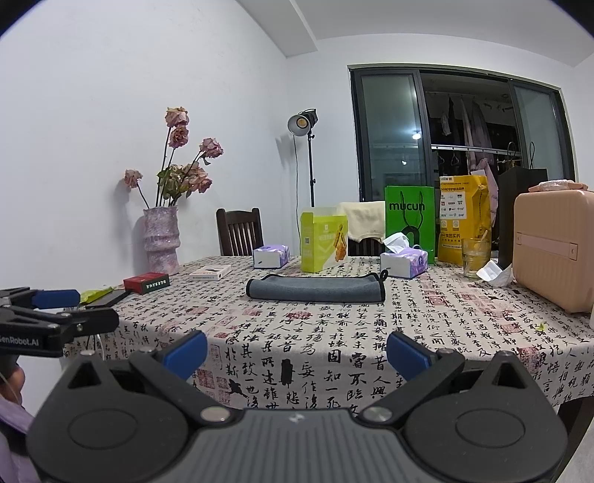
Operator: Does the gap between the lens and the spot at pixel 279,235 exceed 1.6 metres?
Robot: Yes
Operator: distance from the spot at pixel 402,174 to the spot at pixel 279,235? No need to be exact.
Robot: Best guess: 1.3 metres.
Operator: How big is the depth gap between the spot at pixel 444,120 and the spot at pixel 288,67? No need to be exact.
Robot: Around 0.7 metres deeper.
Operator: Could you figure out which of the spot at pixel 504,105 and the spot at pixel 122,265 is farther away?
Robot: The spot at pixel 504,105 lies farther out.
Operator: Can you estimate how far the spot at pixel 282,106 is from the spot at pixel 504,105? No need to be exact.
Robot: Just about 3.1 metres.
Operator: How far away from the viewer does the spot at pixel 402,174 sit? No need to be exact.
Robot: Looks like 2.3 metres.
